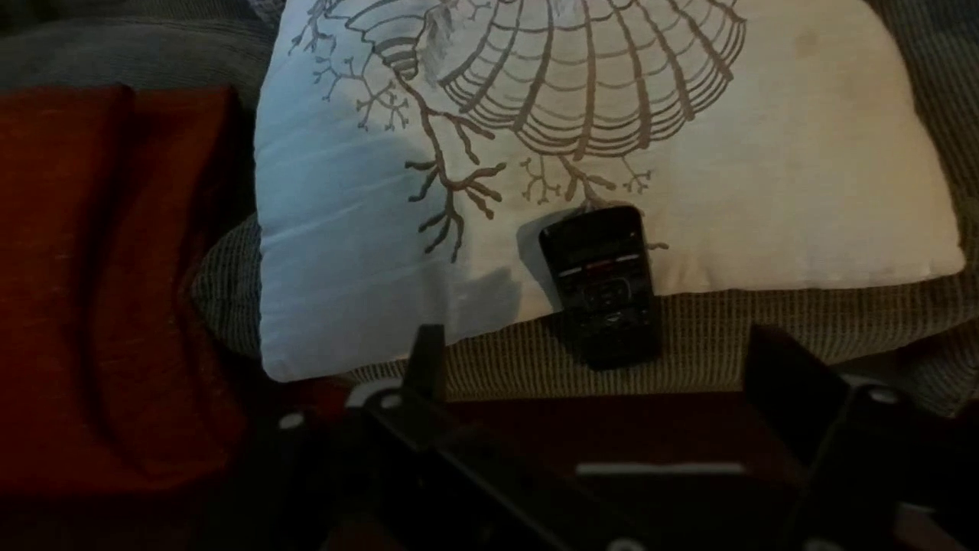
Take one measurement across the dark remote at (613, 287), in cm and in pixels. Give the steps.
Physical size ≈ 5.0 cm
Edges: (562, 300), (650, 278)
Size in the image = sqrt((650 - 562)^2 + (300 - 278)^2) = 91 px
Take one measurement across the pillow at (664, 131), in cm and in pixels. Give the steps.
Physical size ≈ 38.1 cm
Edges: (256, 196), (910, 93)
Size in the image = sqrt((910 - 256)^2 + (196 - 93)^2) = 662 px
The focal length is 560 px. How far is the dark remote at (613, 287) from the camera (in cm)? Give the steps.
Depth = focal length * physical size / size in the image = 560 * 5.0 / 91 = 30.8 cm
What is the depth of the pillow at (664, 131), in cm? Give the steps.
Depth = focal length * physical size / size in the image = 560 * 38.1 / 662 = 32.2 cm
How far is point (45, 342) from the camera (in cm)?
41.4
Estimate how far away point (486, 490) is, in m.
0.08
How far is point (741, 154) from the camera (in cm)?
30.2
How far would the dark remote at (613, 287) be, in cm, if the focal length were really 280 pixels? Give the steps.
Depth = focal length * physical size / size in the image = 280 * 5.0 / 91 = 15.4 cm
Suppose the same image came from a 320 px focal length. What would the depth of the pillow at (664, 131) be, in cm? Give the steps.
Depth = focal length * physical size / size in the image = 320 * 38.1 / 662 = 18.4 cm
